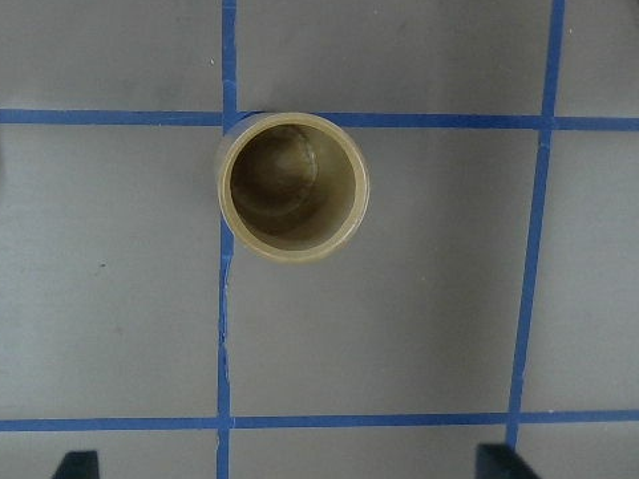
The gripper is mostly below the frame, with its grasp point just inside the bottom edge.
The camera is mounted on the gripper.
In the image from the wrist camera, what shift lines the gripper up on the cup at pixel 292,174 (inches)? No need to be exact. Use a full sentence.
=> The end effector points straight at the cup at pixel 292,174 after shifting 1 in to the right and 3 in up.
gripper pushed 15 in where it points... still short of the cup at pixel 292,174?
=> No
